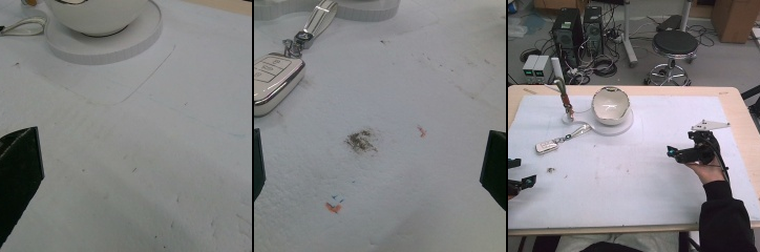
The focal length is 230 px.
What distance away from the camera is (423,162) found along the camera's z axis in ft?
0.583

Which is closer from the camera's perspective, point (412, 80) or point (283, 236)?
point (283, 236)

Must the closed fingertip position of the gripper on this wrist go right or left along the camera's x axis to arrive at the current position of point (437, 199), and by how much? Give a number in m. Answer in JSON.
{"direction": "right", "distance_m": 0.044}

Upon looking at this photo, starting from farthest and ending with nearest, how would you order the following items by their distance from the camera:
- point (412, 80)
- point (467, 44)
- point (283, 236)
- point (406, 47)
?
point (467, 44)
point (406, 47)
point (412, 80)
point (283, 236)

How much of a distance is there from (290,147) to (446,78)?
0.631 feet

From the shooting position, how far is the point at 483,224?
0.160 m

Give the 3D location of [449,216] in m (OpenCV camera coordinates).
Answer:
(0.045, 0.059, 0.155)

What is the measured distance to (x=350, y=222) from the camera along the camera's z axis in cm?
13.1

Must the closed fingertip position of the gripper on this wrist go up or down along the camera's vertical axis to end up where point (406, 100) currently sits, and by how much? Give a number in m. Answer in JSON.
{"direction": "up", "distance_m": 0.032}

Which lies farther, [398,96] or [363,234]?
[398,96]

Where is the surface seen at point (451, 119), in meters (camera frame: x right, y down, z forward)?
(0.066, -0.006, 0.222)

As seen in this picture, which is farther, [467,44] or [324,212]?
[467,44]

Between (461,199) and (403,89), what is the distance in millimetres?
112

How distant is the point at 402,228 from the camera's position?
13.9 cm

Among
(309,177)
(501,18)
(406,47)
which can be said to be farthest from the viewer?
(501,18)

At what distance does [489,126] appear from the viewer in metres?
0.232

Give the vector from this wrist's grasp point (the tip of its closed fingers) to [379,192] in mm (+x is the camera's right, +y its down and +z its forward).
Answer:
(5, 36, 36)

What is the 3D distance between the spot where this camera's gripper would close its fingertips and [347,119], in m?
0.072

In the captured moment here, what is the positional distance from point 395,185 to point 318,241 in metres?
0.061

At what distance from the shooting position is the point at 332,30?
26.4 centimetres

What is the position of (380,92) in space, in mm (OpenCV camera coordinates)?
(0, -31, 215)

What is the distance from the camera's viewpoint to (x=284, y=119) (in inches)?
6.37

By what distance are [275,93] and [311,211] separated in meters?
0.085

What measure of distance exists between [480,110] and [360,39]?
0.153 metres

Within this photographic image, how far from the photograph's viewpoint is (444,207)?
0.158m

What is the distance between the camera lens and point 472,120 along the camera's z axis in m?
0.230

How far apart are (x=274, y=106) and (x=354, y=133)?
0.207ft
